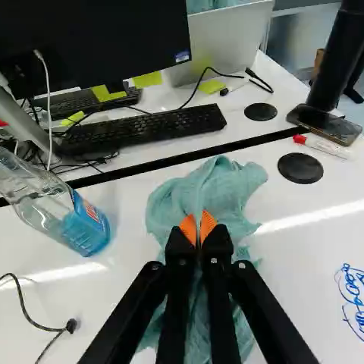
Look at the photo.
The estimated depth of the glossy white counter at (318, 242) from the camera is 27 cm.
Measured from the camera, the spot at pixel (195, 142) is 47 cm away.
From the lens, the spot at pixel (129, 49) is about 41 cm away.
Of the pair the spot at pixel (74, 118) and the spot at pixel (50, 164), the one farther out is the spot at pixel (74, 118).
